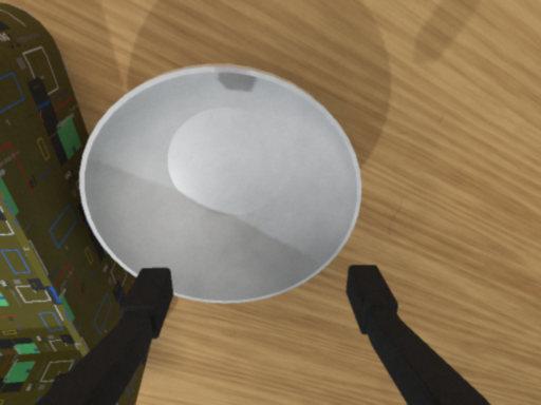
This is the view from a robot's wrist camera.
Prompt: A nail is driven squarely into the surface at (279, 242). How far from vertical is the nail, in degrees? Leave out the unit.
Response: 51

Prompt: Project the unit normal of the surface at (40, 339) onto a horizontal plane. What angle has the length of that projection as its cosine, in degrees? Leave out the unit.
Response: 90

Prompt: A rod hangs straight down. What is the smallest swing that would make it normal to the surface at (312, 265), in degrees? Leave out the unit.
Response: 84

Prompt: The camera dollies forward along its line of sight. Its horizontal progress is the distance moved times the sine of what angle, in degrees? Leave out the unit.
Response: 33

